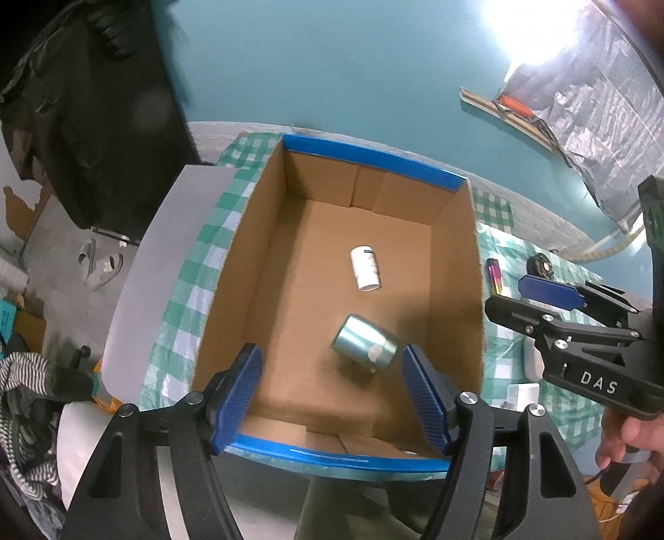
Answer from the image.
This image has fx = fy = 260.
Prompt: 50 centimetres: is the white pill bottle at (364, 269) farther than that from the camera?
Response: no

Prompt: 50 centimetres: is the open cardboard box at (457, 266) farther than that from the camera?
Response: no

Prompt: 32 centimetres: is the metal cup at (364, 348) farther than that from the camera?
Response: no

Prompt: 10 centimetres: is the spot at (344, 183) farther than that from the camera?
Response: yes

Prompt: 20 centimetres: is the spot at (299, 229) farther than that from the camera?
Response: yes

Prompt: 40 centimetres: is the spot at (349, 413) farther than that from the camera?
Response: no

